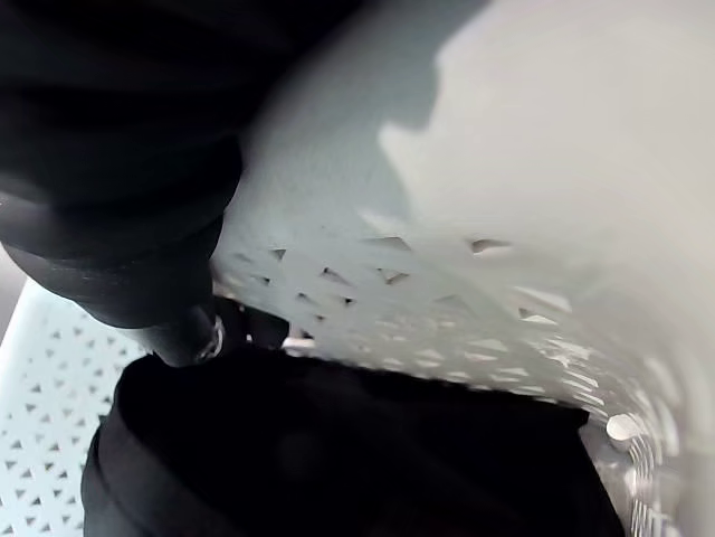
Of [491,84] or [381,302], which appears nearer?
[491,84]

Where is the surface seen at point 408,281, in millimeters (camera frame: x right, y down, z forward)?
(13, 0, 72)

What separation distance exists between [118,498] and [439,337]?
10.7 cm

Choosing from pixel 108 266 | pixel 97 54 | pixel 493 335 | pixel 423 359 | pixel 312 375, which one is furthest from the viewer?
pixel 312 375

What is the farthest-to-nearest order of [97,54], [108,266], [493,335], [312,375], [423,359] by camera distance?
1. [312,375]
2. [423,359]
3. [493,335]
4. [108,266]
5. [97,54]

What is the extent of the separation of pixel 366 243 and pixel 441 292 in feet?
0.067

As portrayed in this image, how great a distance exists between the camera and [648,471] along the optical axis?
3.45 inches

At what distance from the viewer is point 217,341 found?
4.28 inches

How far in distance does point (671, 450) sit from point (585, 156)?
0.071 metres

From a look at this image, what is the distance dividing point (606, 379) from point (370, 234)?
0.225 feet

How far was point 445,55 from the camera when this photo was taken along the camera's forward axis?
37mm

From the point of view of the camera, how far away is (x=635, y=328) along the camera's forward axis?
0.059 meters

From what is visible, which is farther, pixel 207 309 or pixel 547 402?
pixel 547 402

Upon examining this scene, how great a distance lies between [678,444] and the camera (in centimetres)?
6.7

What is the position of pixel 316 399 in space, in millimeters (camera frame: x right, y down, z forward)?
(-13, 48, 136)

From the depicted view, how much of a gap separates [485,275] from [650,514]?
3.33 inches

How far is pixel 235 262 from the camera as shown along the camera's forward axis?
83mm

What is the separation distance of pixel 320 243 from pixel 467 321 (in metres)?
0.040

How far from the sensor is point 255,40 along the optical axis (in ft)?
0.138

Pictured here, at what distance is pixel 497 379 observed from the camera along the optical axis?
0.110 meters

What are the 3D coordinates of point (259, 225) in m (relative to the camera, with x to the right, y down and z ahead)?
(-0.018, -0.012, 0.070)

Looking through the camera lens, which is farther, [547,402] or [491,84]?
[547,402]

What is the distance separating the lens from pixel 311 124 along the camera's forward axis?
49 mm
